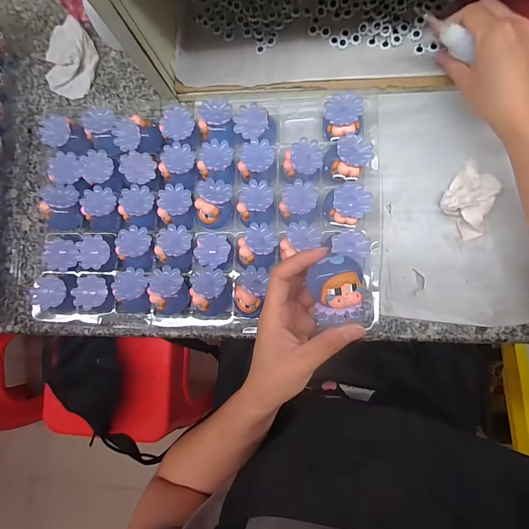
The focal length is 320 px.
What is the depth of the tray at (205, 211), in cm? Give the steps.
Opposite edges: (39, 209), (378, 209)
Real size ≈ 37.9 cm
Size in pixels = 378 − 39 = 339 px
Depth = focal length × real size ÷ size in pixels = 320 × 37.9 ÷ 339 = 35.8 cm
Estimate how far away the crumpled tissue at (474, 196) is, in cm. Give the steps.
Opposite edges: (498, 180), (461, 238)
Real size ≈ 7.2 cm
Size in pixels = √((498 − 461)² + (238 − 180)²) = 69 px
Depth = focal length × real size ÷ size in pixels = 320 × 7.2 ÷ 69 = 33.4 cm
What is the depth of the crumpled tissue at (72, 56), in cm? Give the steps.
Opposite edges: (77, 20), (56, 94)
Real size ≈ 9.9 cm
Size in pixels = √((77 − 56)² + (94 − 20)²) = 77 px
Depth = focal length × real size ÷ size in pixels = 320 × 9.9 ÷ 77 = 41.1 cm
